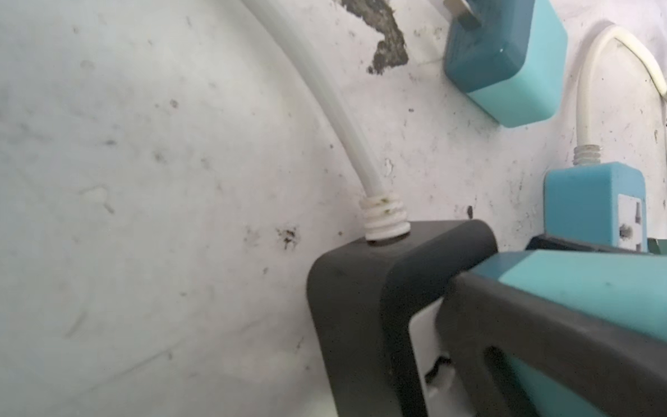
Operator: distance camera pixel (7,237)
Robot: Seen from the camera, pixel (7,237) lies at a depth of 8 centimeters.
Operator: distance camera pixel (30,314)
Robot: Seen from the camera, pixel (30,314) lies at a depth of 8 centimeters.
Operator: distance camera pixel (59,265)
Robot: Seen from the camera, pixel (59,265) lies at a depth of 8 centimeters.
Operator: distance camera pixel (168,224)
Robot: Seen from the camera, pixel (168,224) lies at a depth of 9 centimeters.
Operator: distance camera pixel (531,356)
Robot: Seen from the camera, pixel (531,356) lies at a depth of 7 centimeters.
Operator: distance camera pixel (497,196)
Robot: Seen from the camera, pixel (497,196) lies at a depth of 16 centimeters.
